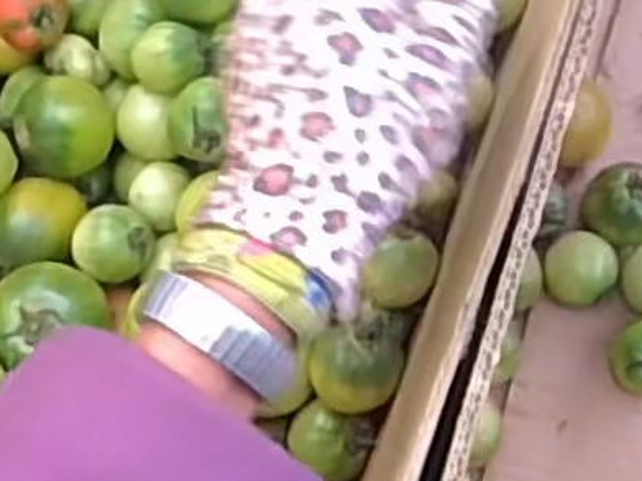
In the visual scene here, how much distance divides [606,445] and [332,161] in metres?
0.288

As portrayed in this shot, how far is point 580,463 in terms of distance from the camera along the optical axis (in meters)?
0.514

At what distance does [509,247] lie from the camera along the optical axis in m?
0.327

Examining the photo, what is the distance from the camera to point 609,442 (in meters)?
0.517

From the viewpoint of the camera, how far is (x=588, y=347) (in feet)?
1.701

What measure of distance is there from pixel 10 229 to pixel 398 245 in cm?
17.6

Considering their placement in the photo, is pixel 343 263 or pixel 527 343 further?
pixel 527 343

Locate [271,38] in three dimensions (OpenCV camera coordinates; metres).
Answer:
(-0.014, -0.058, 0.311)

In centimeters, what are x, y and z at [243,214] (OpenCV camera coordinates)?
(-2.1, -0.7, 29.3)

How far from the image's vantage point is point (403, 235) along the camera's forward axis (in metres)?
0.443

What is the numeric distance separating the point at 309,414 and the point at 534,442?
0.123m

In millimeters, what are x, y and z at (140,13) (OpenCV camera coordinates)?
(-83, -104, 497)

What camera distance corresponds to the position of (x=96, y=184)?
1.704 ft

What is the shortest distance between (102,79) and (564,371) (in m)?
0.262

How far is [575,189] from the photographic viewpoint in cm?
53.6

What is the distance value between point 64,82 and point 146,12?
0.050m

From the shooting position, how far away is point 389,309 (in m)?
0.440

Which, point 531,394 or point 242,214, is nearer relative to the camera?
point 242,214

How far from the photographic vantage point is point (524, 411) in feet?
1.692

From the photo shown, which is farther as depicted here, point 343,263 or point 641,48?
point 641,48

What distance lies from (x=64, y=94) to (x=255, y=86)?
19.5 centimetres
